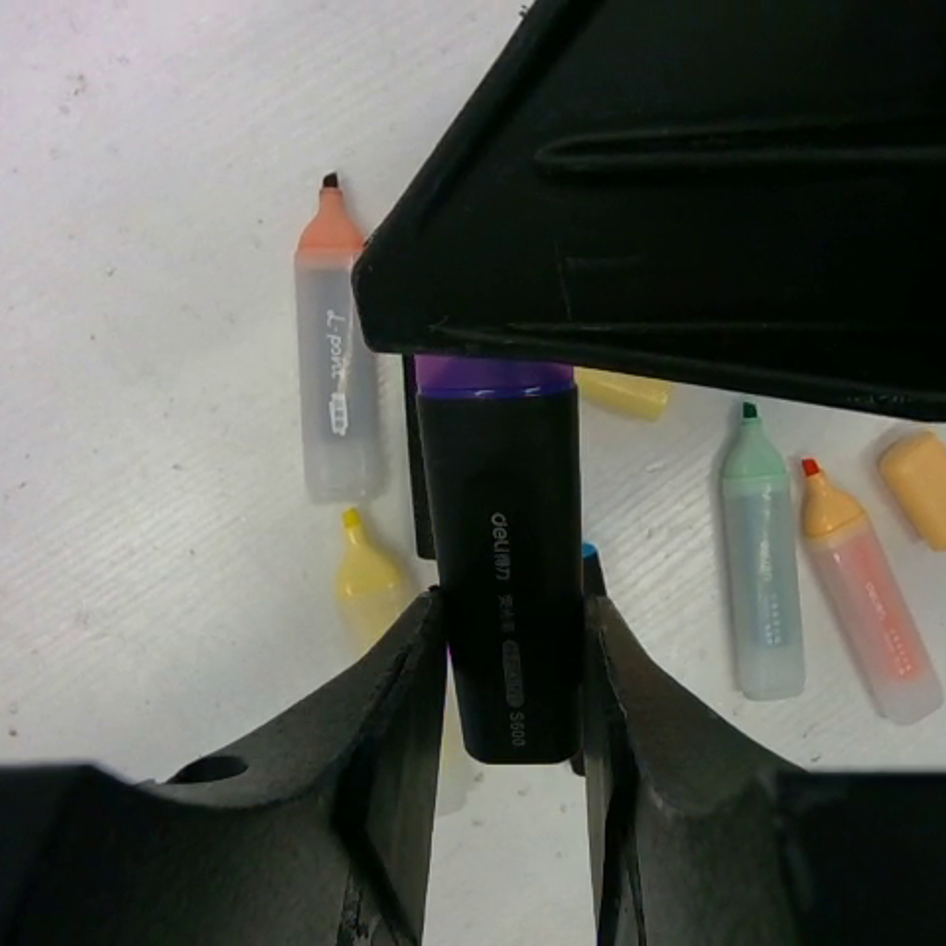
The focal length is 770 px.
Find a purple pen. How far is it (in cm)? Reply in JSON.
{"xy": [499, 418], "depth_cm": 12.4}
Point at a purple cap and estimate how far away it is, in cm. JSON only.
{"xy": [446, 375], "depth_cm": 12.3}
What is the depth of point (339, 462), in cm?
23.8
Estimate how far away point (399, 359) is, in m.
0.252
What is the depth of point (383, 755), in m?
0.078
